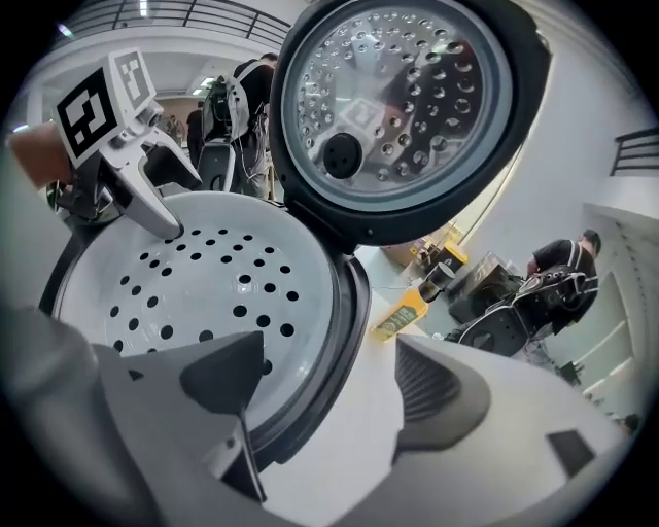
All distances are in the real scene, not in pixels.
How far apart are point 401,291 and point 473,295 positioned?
2.916 ft

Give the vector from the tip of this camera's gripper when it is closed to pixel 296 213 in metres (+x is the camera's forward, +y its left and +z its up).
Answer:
(0.038, 0.026, 0.098)

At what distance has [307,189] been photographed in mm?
170

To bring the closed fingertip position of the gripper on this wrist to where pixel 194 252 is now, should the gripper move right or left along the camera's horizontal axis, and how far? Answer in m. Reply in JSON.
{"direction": "left", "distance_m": 0.120}

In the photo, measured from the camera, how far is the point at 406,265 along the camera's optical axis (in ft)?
6.589

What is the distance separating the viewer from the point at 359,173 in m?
0.133

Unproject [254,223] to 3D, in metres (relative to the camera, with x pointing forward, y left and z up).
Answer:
(0.138, 0.072, 0.035)

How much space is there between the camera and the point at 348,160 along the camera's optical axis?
5.29 inches

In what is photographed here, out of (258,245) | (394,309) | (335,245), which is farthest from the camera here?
(394,309)

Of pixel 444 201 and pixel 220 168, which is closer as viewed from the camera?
pixel 444 201

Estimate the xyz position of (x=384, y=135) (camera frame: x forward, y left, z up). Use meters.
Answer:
(0.106, -0.046, 0.105)

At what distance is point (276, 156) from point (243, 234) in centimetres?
12.1

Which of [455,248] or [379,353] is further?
[455,248]

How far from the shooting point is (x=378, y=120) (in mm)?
102

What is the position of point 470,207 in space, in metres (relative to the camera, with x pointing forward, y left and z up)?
(1.834, -2.139, 0.808)

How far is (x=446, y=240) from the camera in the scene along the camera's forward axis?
1957 mm

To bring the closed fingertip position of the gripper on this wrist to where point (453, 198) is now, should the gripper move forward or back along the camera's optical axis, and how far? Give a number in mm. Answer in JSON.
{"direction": "back", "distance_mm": 22}

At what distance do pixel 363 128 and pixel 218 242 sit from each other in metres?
0.170

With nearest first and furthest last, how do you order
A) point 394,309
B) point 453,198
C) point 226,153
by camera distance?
point 453,198 → point 394,309 → point 226,153

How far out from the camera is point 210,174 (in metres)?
0.839

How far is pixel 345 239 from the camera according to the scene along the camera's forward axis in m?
0.164

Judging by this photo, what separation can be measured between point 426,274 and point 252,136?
2.523 m

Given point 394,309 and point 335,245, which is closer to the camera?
point 335,245

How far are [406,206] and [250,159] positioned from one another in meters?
1.173

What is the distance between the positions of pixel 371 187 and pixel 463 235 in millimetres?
2833

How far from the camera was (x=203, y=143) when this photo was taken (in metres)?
0.696

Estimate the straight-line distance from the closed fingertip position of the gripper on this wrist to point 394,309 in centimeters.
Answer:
19.4
